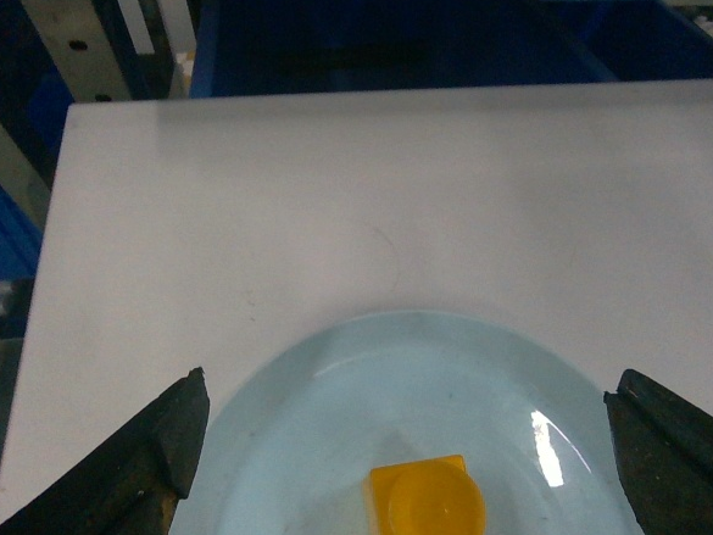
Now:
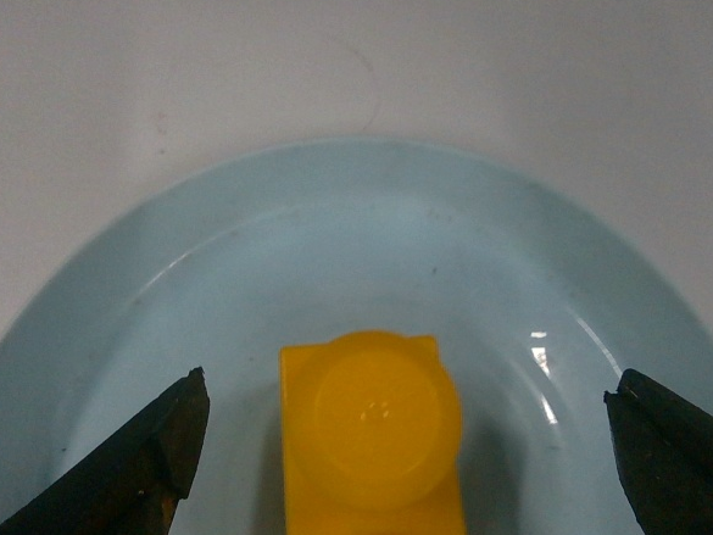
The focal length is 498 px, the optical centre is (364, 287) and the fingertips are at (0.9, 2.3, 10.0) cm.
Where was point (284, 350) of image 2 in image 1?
[373, 470]
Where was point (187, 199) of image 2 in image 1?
[283, 361]
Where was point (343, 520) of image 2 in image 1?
out of view
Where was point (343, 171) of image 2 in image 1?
[382, 331]
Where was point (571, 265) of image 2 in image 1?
[543, 386]
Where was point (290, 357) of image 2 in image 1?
[378, 475]
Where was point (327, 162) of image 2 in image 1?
[372, 327]
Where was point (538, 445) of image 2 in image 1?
[533, 517]
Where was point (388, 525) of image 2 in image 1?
out of view
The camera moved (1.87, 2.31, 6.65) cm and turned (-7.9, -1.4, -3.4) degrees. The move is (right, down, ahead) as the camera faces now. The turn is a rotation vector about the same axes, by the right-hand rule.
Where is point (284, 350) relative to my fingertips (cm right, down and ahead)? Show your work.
In image 1: (373, 470)
Lens distortion: small
Corrected for the turn = (373, 470) rotated by (7.9, 1.4, 3.4) degrees = (376, 396)
Disparity in x = 376 − 284 = 92 px
Pixels from centre = 376 − 364 = 12 px
Depth = (focal length × move right − pixels from centre × move ahead) / disparity = (498 × 1.87 − 12 × 6.65) / 92 = (931.26 − 79.8) / 92 = 851.46 / 92 = 9.3 cm
Right of the camera = (x − centre x) × depth / focal length = (284 − 364) × 9.3 / 498 = -1.5 cm
Down from the camera = (y − centre y) × depth / focal length = (350 − 287) × 9.3 / 498 = 1.2 cm
Offset = (right, down, depth) − fingertips = (-1.5, 1.2, 9.3) − (0.9, 2.3, 10.0) = (-2.4, -1.1, -0.7) cm
Between the fingers? maybe
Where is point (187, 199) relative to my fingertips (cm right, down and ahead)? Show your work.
In image 1: (283, 361)
Lens distortion: small
Corrected for the turn = (283, 361) rotated by (7.9, 1.4, 3.4) degrees = (294, 287)
Disparity in x = 294 − 187 = 107 px
Pixels from centre = 294 − 364 = -70 px
Depth = (focal length × move right − pixels from centre × move ahead) / disparity = (498 × 1.87 − (-70) × 6.65) / 107 = (931.26 − (-465.5)) / 107 = 1396.76 / 107 = 13.1 cm
Right of the camera = (x − centre x) × depth / focal length = (187 − 364) × 13.1 / 498 = -4.7 cm
Down from the camera = (y − centre y) × depth / focal length = (199 − 287) × 13.1 / 498 = -2.3 cm
Offset = (right, down, depth) − fingertips = (-4.7, -2.3, 13.1) − (0.9, 2.3, 10.0) = (-5.6, -4.6, 3.1) cm
Between the fingers? no
